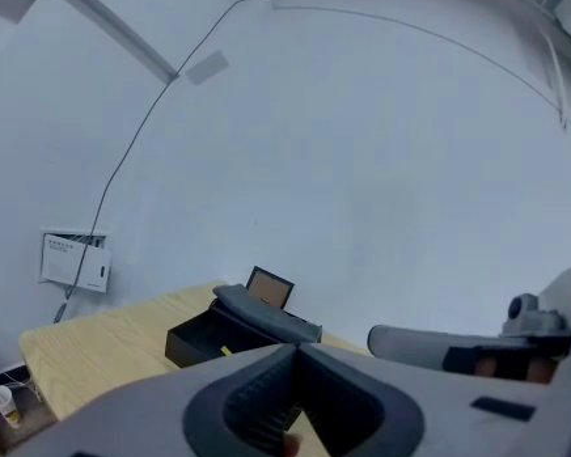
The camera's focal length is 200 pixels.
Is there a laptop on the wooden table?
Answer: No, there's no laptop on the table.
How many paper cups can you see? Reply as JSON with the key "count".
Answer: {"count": 1}
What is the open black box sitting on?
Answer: It's sitting on the light wooden table.
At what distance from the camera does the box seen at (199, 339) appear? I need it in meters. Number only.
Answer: 0.342
